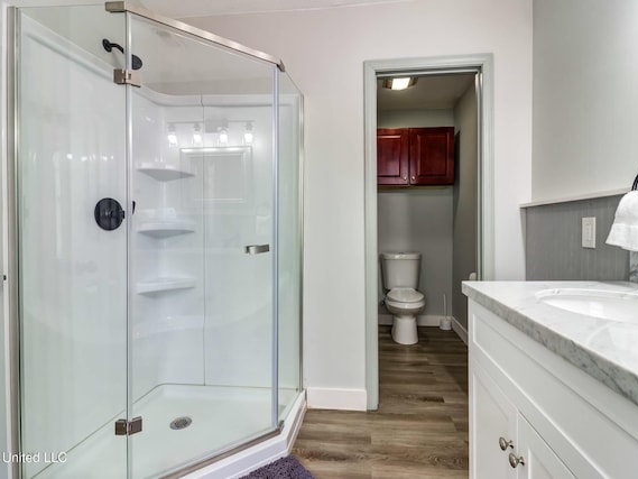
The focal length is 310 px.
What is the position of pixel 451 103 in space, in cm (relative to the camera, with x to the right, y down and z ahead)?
(132, -135, 301)

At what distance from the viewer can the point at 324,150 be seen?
179 cm

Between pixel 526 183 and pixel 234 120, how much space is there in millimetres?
1668

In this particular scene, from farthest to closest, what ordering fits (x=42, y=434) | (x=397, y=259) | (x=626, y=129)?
1. (x=397, y=259)
2. (x=42, y=434)
3. (x=626, y=129)

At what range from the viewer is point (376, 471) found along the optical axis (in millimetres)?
1305

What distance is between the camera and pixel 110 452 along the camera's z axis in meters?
1.32

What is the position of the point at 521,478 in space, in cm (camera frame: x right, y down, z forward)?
(44, 52, 65)

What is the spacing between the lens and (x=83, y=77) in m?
1.36

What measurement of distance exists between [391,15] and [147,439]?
2459 millimetres

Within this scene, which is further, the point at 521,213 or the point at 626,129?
the point at 521,213

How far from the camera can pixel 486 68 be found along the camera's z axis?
5.39 feet

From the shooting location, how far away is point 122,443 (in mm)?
1292

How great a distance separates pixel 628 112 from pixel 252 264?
173 centimetres

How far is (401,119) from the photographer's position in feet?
10.4

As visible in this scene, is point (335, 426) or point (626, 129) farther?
point (335, 426)

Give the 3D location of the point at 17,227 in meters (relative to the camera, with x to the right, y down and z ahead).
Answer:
(-1.10, -0.04, 1.15)

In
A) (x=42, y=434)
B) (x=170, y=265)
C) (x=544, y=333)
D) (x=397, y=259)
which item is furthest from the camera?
(x=397, y=259)

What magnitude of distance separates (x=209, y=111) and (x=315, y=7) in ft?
2.81

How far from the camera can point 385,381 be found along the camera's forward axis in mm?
2059

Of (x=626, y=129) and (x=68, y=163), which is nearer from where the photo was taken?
(x=626, y=129)

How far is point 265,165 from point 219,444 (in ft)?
4.46

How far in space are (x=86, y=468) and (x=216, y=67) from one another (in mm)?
1925

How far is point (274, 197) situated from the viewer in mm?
1633
